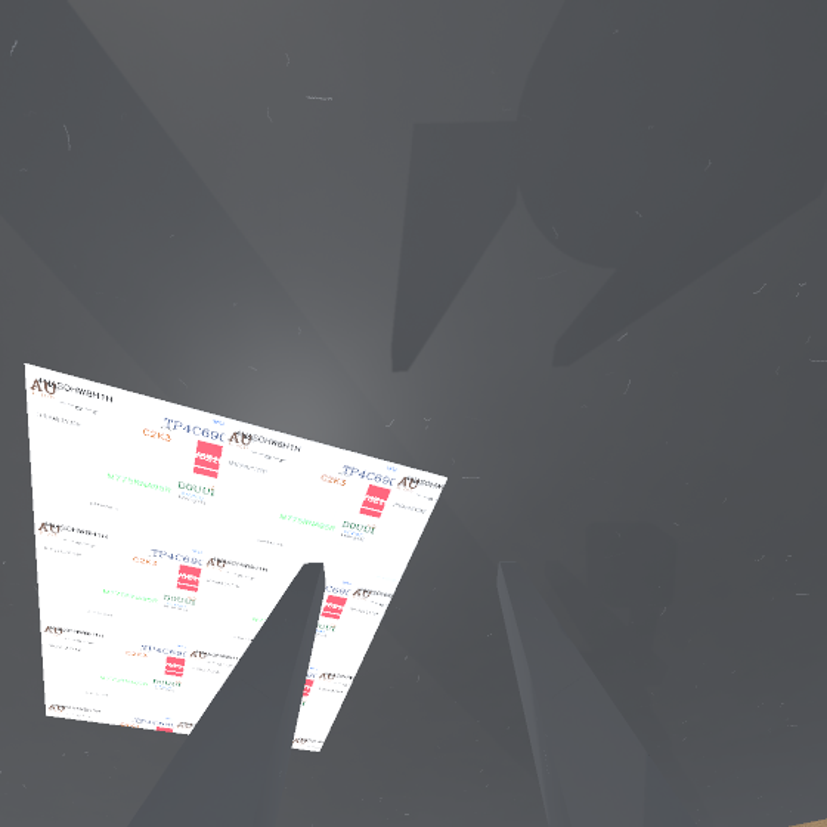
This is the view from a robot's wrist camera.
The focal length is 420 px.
Operator: Operator here: in the gripper camera, should I jog up or down to aim at the spot at [808, 104]?
Robot: Up
Operator: Operator question: is the sheet of paper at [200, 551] on the right of the gripper?
Robot: No
Operator: Robot, how far forward along the approach axis is the spot at [675, 90] from your fingertips in millimetres?
Robot: 84 mm
Operator: Along the gripper's axis, how far is the sheet of paper ahead of the jaws in millimetres?
Robot: 79 mm
Operator: Give the straight-line distance between the spot at [818, 174] and the tool tip. [millimetres]
Robot: 227 mm
Operator: How far do I need to slide sideways to line up with the spot at [675, 90] in millimetres?
Robot: 99 mm right
Operator: Give the depth of the spot at [808, 104] relative to the camera. [millimetres]
Robot: 159 mm
Operator: Which way should I jog the tool to line it up with the spot at [808, 104], left or right?
Robot: Right
